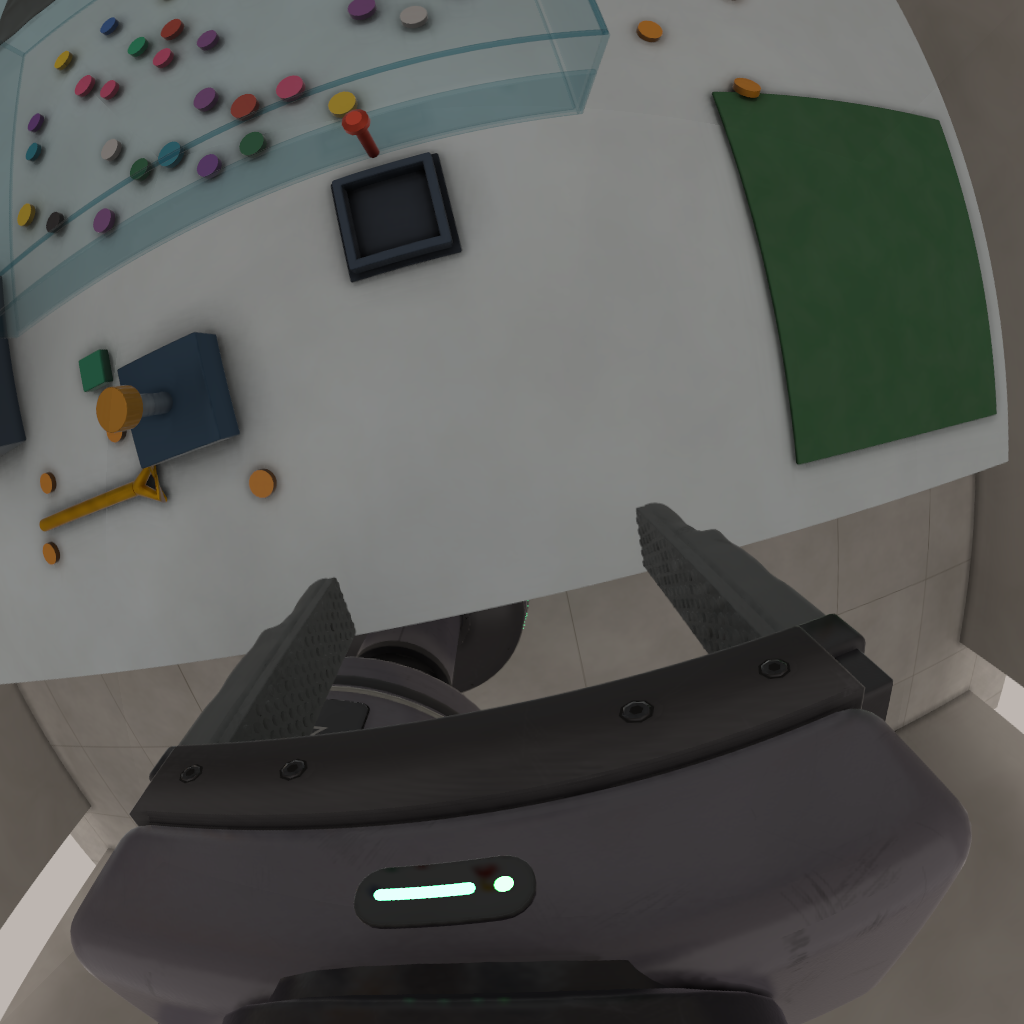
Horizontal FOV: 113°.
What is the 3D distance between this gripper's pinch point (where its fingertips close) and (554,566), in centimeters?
29.6

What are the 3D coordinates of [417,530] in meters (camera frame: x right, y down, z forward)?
(-0.085, 0.017, 0.462)

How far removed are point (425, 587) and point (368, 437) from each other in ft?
0.486

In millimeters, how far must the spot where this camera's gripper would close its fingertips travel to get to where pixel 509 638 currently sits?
862

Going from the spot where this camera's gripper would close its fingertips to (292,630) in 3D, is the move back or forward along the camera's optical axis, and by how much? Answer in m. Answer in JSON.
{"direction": "back", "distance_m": 0.042}

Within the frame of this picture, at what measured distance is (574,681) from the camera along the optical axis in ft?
4.432

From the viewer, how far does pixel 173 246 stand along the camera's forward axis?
38.3 cm

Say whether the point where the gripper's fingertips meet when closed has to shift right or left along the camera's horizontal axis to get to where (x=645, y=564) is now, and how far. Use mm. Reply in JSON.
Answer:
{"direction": "right", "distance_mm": 56}

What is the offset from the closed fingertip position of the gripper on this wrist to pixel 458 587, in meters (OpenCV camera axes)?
(-0.042, 0.048, 0.293)

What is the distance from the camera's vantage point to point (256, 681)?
116mm

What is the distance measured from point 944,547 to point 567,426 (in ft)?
5.393

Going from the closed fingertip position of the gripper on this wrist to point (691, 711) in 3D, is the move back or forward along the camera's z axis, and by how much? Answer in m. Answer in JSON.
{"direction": "back", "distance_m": 0.123}

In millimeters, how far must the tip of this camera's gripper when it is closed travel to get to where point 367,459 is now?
295

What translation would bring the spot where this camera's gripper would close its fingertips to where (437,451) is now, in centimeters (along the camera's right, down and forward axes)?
(-5.7, -7.5, 26.1)

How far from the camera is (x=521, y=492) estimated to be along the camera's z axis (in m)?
0.456

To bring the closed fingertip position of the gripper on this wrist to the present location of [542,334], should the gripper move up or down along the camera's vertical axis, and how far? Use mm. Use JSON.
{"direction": "up", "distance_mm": 173}

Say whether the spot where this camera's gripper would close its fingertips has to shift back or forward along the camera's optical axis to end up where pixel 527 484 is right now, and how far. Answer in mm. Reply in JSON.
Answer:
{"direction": "forward", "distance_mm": 270}

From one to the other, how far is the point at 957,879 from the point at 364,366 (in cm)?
189.7

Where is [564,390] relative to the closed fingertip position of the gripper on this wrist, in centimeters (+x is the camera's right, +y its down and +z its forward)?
(5.3, -12.6, 25.0)

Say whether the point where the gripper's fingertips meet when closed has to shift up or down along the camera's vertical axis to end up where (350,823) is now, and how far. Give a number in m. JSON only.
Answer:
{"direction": "down", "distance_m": 0.018}
